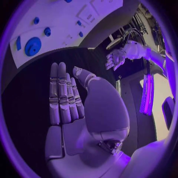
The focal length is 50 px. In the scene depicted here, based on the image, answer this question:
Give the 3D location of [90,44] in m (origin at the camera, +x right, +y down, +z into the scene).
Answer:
(0.021, -0.365, 0.429)

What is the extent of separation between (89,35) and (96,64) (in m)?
1.030

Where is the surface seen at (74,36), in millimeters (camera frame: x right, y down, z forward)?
(-72, -228, 211)

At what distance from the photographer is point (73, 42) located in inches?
9.86

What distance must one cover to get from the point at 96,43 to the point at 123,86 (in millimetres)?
2100

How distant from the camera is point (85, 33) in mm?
238

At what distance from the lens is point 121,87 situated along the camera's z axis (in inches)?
77.38

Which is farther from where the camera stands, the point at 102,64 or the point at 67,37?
the point at 102,64

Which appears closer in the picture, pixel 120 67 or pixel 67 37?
pixel 67 37

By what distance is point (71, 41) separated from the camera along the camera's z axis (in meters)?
0.227

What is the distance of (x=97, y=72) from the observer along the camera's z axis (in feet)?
3.978

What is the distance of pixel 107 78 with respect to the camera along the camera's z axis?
5.315ft

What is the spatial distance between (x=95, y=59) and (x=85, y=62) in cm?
46.4

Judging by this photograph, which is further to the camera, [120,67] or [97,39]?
[120,67]

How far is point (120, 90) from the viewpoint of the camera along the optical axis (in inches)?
74.85

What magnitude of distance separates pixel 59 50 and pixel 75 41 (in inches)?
4.14

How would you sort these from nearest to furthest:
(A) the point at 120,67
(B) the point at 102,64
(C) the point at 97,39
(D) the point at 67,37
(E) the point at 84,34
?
(D) the point at 67,37 → (E) the point at 84,34 → (C) the point at 97,39 → (B) the point at 102,64 → (A) the point at 120,67

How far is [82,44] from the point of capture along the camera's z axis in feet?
1.135

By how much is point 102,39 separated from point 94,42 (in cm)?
15.5

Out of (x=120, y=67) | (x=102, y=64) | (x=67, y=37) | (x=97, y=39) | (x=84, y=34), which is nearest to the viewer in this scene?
(x=67, y=37)

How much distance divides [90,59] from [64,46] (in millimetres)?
960

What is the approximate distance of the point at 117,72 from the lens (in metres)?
2.379

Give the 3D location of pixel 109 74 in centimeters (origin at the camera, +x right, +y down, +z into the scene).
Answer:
(88.6, -46.0, 189.1)
